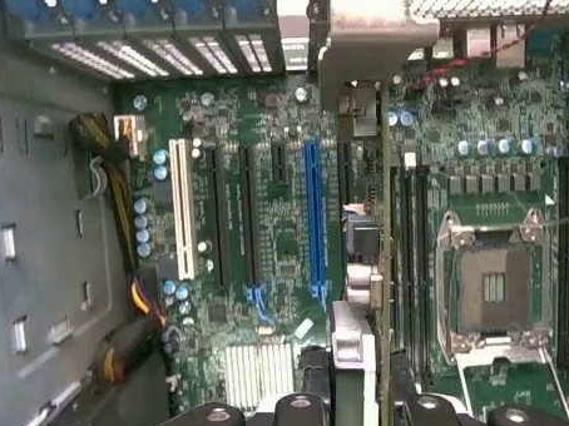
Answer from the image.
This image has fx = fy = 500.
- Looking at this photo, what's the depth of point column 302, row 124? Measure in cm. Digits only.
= 31.2
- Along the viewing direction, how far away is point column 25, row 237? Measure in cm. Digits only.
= 21.6
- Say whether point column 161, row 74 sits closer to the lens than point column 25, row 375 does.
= No
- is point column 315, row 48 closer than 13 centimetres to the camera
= No
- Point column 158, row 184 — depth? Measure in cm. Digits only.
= 31.4
